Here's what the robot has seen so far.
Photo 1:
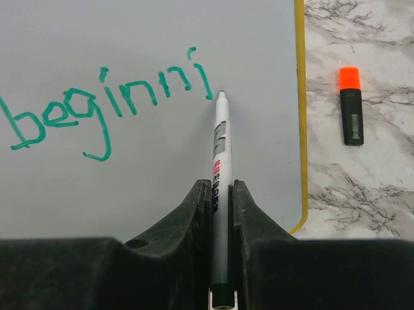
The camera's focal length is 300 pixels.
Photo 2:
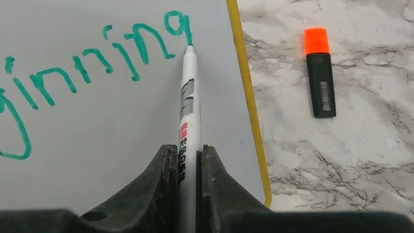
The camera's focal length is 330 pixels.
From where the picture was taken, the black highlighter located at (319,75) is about 14 inches away.
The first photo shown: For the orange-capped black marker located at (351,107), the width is 1 inch.
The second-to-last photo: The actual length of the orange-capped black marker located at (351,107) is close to 4 inches.
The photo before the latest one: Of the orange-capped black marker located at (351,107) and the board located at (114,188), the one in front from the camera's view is the board.
